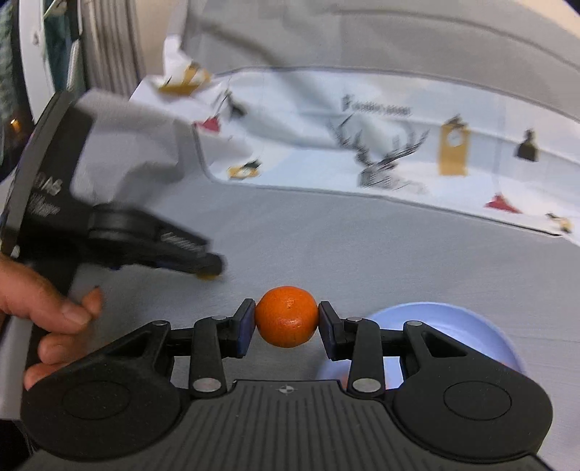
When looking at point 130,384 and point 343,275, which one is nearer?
point 130,384

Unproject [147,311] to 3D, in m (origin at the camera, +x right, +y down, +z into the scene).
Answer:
(-0.157, 0.076, 0.267)

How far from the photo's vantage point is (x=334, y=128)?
18.83 inches

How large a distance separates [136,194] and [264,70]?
34.1cm

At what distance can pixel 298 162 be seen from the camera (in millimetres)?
504

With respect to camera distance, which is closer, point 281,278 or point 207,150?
point 281,278

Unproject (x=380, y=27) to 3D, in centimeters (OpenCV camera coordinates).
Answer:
(17.0, -39.6, 36.0)

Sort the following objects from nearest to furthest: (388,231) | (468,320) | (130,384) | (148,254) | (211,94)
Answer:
(130,384)
(148,254)
(468,320)
(388,231)
(211,94)

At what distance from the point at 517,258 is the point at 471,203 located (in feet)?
0.453

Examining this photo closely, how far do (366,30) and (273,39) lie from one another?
0.181 metres

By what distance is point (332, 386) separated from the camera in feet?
0.190

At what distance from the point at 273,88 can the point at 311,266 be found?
0.367 meters

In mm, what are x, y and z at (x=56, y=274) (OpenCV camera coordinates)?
(-132, 18, 111)

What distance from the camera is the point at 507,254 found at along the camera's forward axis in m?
0.293

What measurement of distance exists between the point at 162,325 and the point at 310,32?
0.540m

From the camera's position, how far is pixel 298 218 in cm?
38.3

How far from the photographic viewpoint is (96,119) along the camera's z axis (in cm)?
27.4

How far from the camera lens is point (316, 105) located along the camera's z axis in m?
0.465

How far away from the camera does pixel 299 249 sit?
33.4 cm

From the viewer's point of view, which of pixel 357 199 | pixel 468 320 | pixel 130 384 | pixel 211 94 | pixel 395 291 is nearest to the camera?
pixel 130 384

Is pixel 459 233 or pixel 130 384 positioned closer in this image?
pixel 130 384

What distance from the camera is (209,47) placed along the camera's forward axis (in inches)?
18.15

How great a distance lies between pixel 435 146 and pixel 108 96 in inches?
21.76
